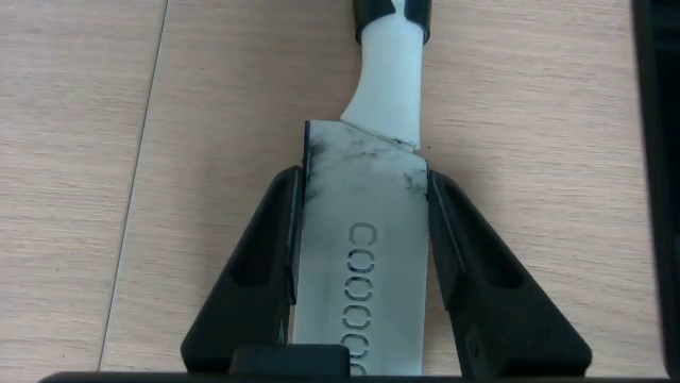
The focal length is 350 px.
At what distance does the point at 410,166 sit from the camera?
4.75 inches

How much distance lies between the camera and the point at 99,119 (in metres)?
0.125

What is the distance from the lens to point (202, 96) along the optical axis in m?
0.128

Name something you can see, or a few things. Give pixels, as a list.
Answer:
- blade (366,213)

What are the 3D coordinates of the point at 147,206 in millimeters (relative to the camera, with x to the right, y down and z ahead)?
(-69, 6, 124)

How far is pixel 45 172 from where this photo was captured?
4.76 inches

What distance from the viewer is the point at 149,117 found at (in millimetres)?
125

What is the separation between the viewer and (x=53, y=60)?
0.128 meters

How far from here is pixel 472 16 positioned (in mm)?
134

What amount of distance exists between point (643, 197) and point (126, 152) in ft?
0.628

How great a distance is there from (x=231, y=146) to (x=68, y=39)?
0.074m

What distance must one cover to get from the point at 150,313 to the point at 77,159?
61 millimetres

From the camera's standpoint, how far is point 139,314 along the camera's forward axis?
0.394ft

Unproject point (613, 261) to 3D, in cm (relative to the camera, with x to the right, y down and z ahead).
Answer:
(10.1, 2.6, 12.5)

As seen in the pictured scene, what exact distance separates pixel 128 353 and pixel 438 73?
15.2cm
